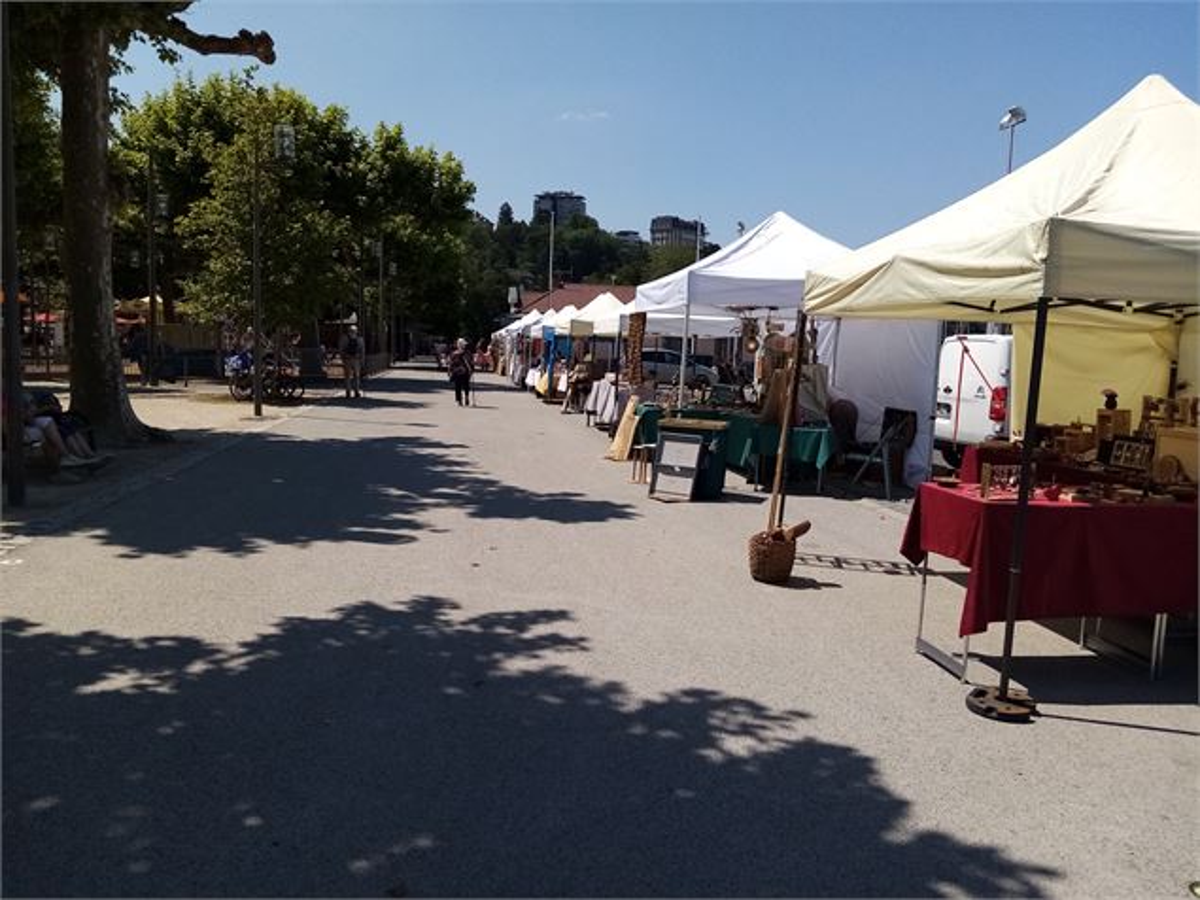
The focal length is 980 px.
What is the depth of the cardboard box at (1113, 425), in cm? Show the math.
Edge pixels: (1095, 424), (1132, 424)
True size ≈ 28.7 cm
Size in the image = 1132 - 1095 = 37 px
Depth = focal length · true size / size in the image = 980 · 28.7 / 37 = 760.2 cm
